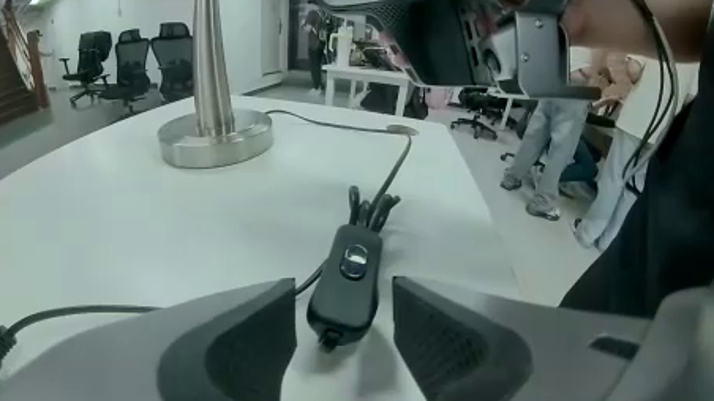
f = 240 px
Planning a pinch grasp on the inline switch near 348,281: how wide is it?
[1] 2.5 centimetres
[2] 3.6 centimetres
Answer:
1
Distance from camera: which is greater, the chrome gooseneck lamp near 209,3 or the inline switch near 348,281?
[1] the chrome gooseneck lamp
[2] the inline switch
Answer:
1
